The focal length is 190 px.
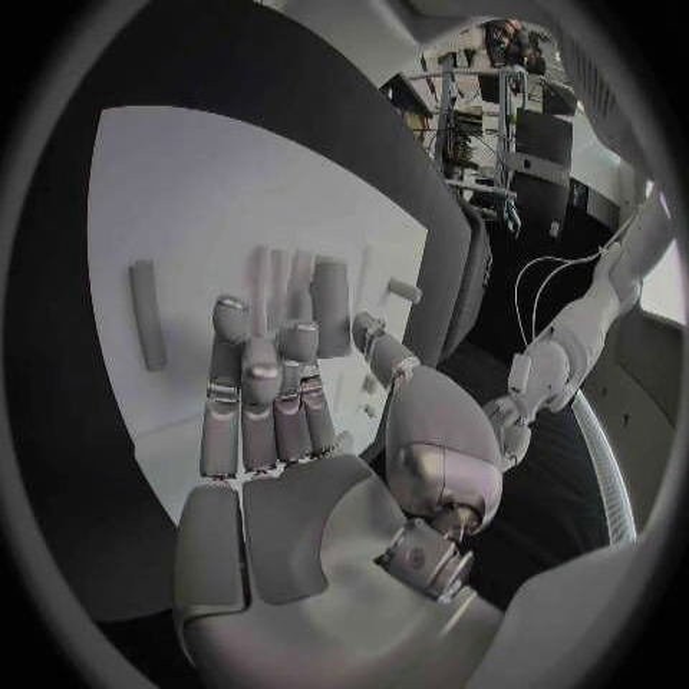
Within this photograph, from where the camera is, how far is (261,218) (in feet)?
0.384

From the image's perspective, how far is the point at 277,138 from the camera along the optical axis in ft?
0.331

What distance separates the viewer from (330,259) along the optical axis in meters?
0.171

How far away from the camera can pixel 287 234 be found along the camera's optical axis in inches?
5.31

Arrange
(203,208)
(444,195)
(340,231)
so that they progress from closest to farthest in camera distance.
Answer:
(203,208) → (340,231) → (444,195)

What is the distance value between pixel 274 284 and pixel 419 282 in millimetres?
280

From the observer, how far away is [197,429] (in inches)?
5.12

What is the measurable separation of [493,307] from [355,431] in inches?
132.09

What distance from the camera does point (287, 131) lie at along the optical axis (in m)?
0.103

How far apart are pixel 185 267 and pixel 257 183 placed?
0.209ft

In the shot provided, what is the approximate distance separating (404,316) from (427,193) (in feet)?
0.561

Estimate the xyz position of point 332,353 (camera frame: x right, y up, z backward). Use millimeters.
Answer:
(-5, -6, -152)

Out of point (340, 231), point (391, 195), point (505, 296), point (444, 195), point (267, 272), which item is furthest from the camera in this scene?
point (505, 296)

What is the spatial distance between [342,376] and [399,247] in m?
0.158

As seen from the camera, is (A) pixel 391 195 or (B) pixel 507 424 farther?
(B) pixel 507 424

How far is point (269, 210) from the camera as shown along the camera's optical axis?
0.387 ft

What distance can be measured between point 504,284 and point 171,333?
3592mm

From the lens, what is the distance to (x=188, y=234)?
0.088m

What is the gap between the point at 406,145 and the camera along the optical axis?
0.191 metres

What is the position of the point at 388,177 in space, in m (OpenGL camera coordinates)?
(0.056, 0.154, -0.188)

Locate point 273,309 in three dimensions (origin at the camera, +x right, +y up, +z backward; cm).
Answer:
(-5.1, 2.2, -14.4)

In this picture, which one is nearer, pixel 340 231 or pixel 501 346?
pixel 340 231

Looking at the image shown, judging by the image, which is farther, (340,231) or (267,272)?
(340,231)
